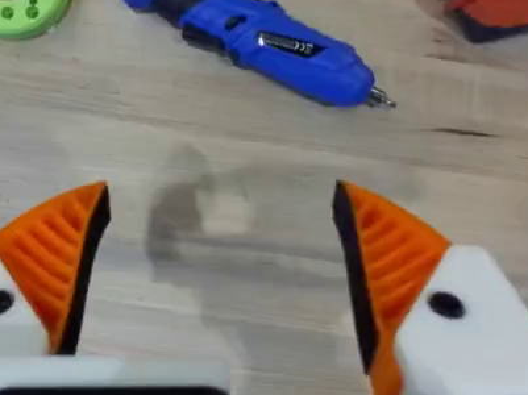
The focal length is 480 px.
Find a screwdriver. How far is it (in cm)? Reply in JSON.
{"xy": [237, 24], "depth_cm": 35.9}
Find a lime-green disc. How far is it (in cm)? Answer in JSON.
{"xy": [17, 17], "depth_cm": 37.2}
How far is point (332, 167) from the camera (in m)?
0.399
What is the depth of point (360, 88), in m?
0.363
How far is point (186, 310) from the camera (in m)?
0.392
